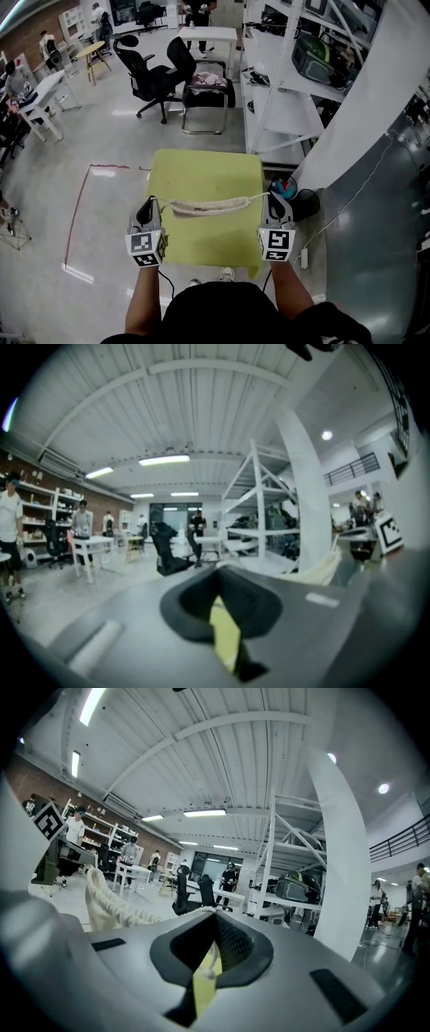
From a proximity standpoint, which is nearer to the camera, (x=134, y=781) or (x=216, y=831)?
(x=134, y=781)

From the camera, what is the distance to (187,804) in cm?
268.4

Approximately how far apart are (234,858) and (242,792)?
355.6cm

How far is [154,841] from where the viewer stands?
484.5 centimetres

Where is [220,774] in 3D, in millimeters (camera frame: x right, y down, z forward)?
(80, -1625, 1561)

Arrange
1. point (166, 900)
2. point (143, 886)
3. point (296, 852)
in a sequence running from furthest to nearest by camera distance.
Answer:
1. point (143, 886)
2. point (166, 900)
3. point (296, 852)

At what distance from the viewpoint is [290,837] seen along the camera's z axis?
2.620ft

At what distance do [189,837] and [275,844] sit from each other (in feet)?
15.90

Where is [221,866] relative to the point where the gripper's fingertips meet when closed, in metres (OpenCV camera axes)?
(0.295, 0.233, 5.030)

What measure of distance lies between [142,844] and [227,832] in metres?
4.04

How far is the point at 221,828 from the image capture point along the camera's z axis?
3.79 m

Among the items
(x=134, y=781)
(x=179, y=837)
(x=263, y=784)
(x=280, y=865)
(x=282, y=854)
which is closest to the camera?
(x=282, y=854)

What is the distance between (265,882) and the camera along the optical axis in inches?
25.40

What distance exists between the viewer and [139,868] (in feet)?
7.73

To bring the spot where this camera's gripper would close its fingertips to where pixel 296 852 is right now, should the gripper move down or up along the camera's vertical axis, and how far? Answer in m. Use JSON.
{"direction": "up", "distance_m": 0.121}

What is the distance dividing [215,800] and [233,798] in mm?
488

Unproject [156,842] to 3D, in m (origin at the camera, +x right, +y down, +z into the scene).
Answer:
(-3.256, -1.008, 4.967)

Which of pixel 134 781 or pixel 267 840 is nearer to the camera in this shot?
pixel 267 840

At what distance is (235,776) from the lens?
1540 mm

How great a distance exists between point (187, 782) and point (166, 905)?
312.4 centimetres

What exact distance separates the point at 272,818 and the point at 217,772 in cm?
159.3

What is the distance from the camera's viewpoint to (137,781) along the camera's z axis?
183.0 centimetres

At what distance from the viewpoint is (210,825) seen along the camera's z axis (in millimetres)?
3758

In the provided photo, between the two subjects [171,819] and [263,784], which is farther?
[171,819]

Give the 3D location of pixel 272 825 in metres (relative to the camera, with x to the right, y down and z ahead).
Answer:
(0.437, -0.277, 0.709)

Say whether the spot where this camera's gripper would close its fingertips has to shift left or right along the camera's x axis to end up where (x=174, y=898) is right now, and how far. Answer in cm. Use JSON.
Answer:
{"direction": "left", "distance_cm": 150.7}

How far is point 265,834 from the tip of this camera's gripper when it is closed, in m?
1.52
